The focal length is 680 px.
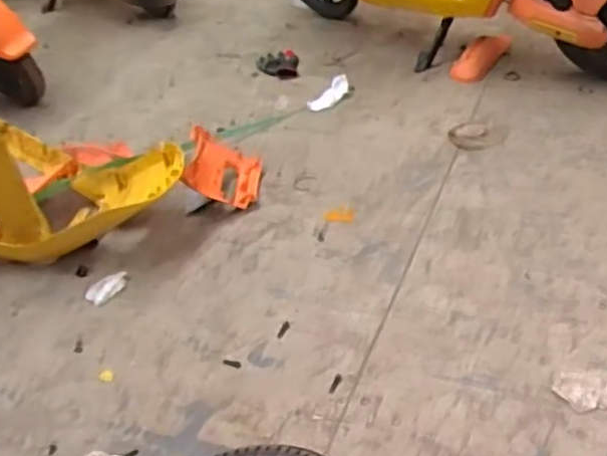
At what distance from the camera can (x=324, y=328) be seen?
1313 millimetres

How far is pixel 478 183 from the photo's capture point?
62.24 inches

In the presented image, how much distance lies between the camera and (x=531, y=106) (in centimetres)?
180.7

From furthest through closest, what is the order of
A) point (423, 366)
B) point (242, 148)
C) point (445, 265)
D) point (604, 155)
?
point (242, 148) → point (604, 155) → point (445, 265) → point (423, 366)

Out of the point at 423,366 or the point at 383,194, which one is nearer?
the point at 423,366

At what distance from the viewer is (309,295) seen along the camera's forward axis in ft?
4.58

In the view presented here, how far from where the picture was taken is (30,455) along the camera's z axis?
1181 mm

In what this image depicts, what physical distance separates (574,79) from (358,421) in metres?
1.30

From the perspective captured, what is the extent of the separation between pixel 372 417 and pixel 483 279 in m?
0.39

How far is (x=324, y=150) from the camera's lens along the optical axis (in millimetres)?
1800

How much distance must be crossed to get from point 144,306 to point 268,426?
0.43m

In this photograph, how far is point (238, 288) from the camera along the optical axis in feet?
4.74

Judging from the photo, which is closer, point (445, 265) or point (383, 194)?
point (445, 265)

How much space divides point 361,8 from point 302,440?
177.3 centimetres

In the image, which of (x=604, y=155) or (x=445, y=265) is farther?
(x=604, y=155)

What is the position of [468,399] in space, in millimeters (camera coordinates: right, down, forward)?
(272, 285, 1087)

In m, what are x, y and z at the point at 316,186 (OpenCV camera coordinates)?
(0.043, -0.097, 1.710)

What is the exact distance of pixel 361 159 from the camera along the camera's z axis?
1.74 metres

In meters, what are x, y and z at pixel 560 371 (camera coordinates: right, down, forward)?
(0.430, 0.240, 1.074)

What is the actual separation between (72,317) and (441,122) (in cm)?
100.1

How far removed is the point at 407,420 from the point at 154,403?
1.458 ft

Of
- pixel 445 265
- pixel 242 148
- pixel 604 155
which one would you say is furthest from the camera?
pixel 242 148

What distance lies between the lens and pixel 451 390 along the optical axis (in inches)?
43.69
